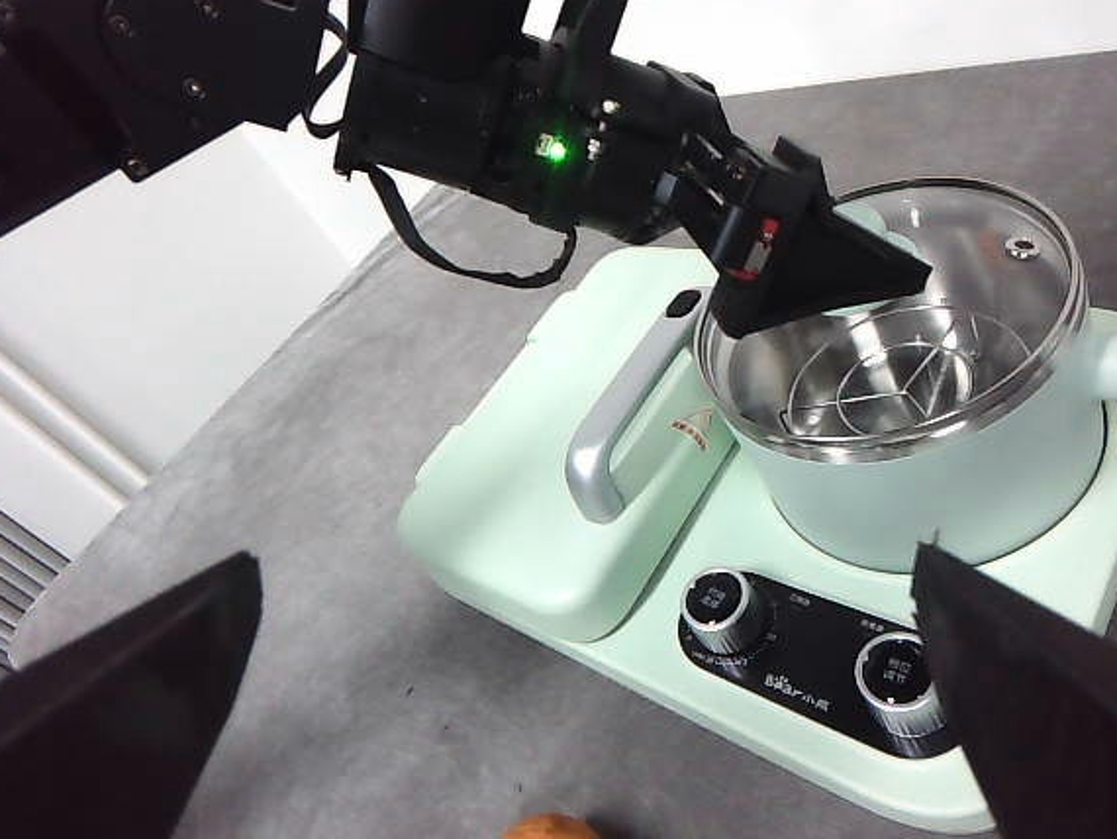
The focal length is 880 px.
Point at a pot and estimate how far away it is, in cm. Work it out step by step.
Location: (929, 383)
Edges: (775, 503), (1076, 256)
Apparent span = sqrt((1076 - 775)**2 + (503 - 256)**2) = 389 px
Actual span ~ 15.8 cm
Distance = focal length * actual span / apparent span = 880 * 15.8 / 389 = 35.7 cm
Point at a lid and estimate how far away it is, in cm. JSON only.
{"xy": [869, 383], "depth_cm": 39.8}
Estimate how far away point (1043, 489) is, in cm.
34.7
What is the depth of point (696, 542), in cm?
44.4
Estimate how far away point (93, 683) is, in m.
0.087
